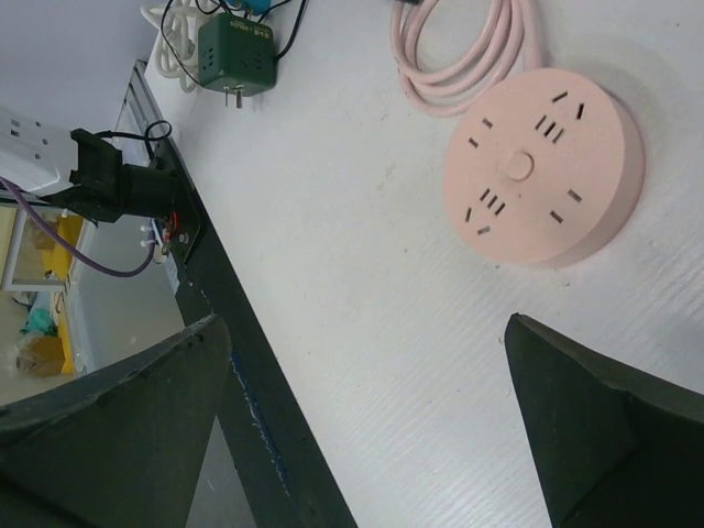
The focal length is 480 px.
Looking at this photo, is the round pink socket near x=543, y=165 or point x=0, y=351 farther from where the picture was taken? point x=0, y=351
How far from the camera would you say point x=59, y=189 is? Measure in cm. 51
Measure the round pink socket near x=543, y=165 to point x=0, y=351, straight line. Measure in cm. 326
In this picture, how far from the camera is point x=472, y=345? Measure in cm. 28
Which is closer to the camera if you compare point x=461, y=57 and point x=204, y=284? point x=461, y=57
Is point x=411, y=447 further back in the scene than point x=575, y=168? Yes.
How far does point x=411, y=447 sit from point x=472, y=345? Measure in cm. 8
